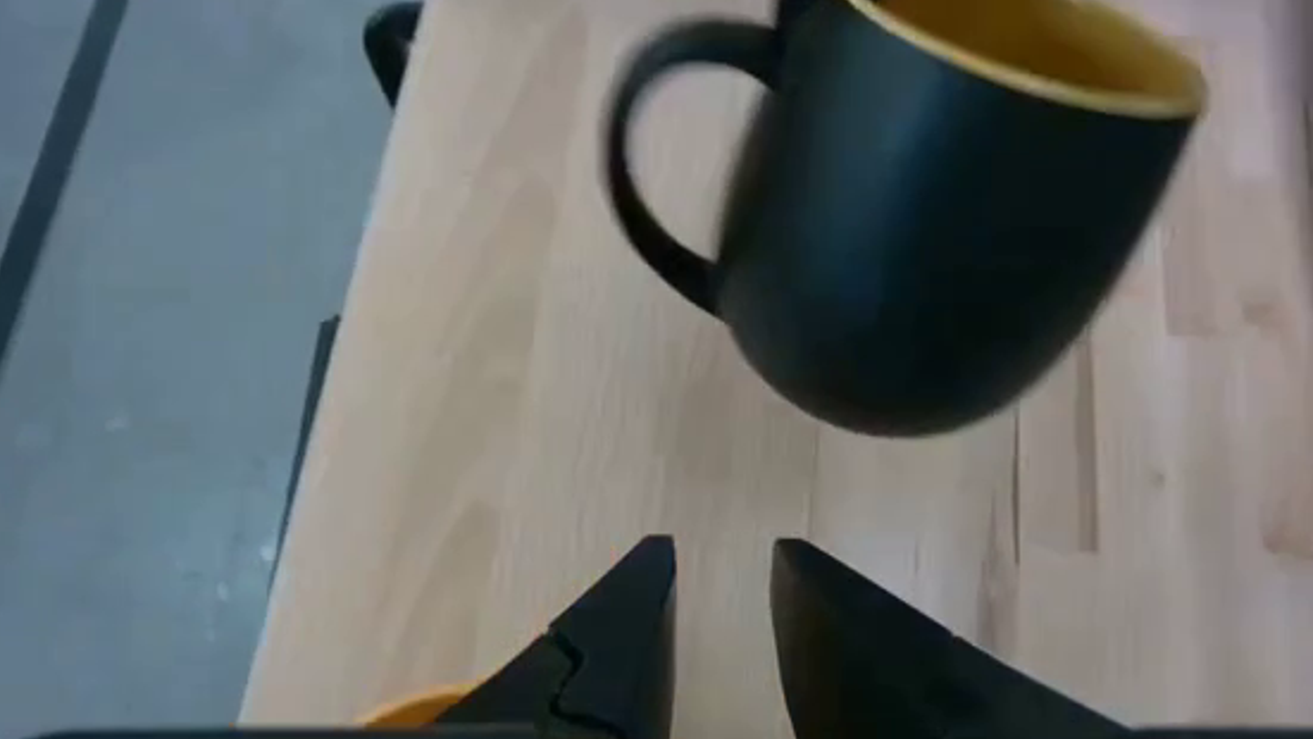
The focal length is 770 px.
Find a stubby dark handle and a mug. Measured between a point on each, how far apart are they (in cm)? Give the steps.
Stubby dark handle: at (713, 41), depth ≈ 17.8 cm
Mug: at (973, 120), depth ≈ 15.0 cm
Offset in the image plane ≈ 5.7 cm
Depth offset = 17.8 - 15.0 = 2.8 cm
Distance = √(offset in the image plane² + depth offset²) = √(5.7² + 2.8²) = 6.4 cm
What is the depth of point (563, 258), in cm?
32.0
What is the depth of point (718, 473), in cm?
29.5
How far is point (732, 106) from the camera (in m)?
0.34
